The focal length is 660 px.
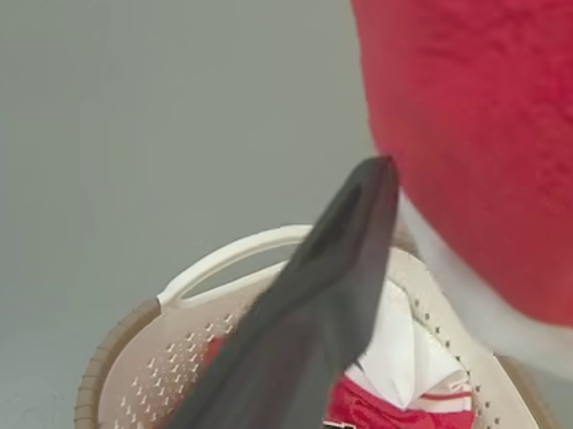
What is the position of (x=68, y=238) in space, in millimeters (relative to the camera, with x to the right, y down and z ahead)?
(-150, 17, 545)

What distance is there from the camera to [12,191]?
0.565 m

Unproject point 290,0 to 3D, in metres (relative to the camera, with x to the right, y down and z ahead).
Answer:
(0.005, -0.199, 0.633)

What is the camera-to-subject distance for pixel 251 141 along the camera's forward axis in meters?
0.567

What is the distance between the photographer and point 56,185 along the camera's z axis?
572 mm

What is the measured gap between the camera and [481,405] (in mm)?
398

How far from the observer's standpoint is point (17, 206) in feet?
1.833

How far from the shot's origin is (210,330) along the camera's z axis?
39.6 centimetres

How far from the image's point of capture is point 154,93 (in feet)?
2.040

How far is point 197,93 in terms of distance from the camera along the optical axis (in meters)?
0.606

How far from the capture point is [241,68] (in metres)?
0.611

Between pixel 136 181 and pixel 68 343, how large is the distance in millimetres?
140

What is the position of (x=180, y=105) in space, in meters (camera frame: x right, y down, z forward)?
(-0.084, -0.093, 0.608)
